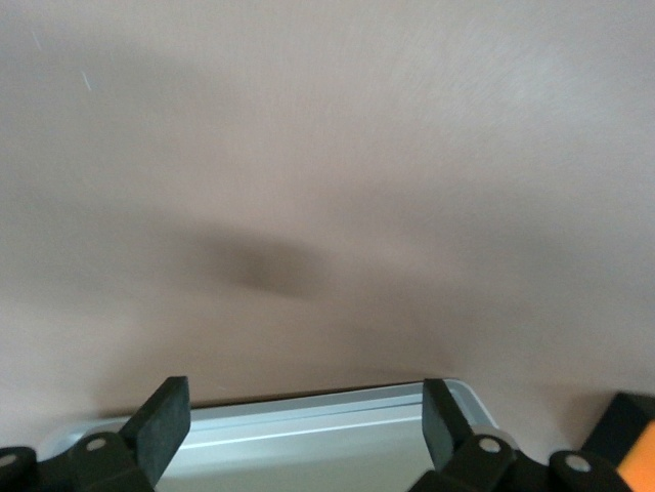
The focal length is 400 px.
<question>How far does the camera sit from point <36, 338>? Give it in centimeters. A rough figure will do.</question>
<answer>~25 cm.</answer>
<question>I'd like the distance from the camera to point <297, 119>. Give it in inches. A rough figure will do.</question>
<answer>~8 in.</answer>
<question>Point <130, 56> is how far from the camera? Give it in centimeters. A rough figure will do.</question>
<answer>~19 cm.</answer>
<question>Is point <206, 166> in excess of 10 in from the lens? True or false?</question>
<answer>False.</answer>
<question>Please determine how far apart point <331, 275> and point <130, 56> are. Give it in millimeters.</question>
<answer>~158 mm.</answer>
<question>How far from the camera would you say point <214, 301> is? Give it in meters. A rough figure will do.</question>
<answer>~0.25 m.</answer>
